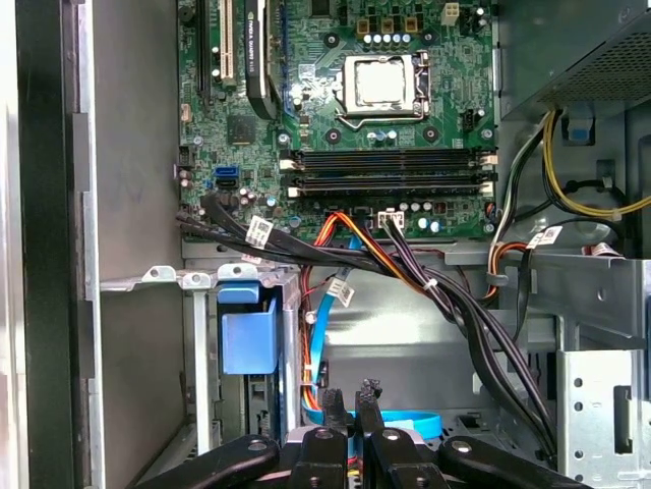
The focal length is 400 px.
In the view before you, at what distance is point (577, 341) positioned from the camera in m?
0.211

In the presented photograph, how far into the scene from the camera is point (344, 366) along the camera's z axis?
0.331 metres

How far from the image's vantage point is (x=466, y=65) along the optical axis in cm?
31.0

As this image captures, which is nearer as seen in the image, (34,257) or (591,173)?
(34,257)

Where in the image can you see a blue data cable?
[402, 422]

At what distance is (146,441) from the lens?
0.246 m

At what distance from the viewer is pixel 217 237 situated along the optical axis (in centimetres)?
25.9

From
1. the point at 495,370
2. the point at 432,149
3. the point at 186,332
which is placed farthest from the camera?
the point at 186,332

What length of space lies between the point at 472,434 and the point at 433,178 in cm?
19.6

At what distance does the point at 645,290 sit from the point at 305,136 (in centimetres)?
23.3

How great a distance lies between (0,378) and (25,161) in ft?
0.921

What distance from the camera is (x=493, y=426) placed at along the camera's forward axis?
12.47 inches

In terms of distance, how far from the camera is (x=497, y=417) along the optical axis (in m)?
0.320

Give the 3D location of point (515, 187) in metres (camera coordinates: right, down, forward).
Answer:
(0.146, -0.047, 0.309)

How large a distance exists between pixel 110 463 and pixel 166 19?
0.977 ft

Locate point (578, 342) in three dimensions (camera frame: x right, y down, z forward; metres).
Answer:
(0.134, 0.050, 0.211)

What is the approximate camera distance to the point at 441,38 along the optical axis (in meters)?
0.310

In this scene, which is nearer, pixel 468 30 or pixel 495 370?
pixel 495 370
